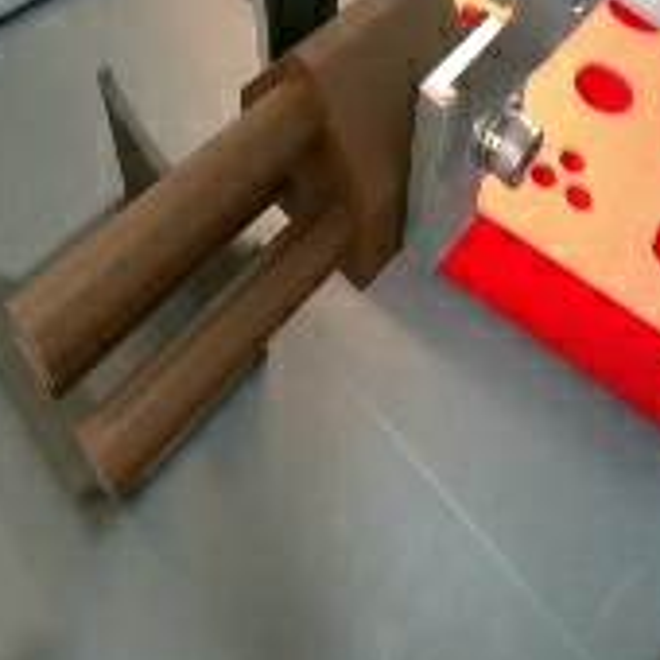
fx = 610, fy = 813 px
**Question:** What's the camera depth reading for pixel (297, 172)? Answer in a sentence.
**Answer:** Pixel (297, 172) is at a depth of 0.124 meters.

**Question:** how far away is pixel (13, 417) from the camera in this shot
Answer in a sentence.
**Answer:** The camera is separated from pixel (13, 417) by 0.304 meters.

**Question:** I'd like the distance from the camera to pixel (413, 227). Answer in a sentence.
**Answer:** Pixel (413, 227) is at a depth of 0.131 meters.

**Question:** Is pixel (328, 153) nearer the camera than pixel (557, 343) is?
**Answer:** Yes.

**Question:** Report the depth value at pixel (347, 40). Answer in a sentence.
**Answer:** The distance between the lens and pixel (347, 40) is 0.119 meters.

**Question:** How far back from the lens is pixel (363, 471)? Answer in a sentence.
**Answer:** The camera is separated from pixel (363, 471) by 0.302 meters.

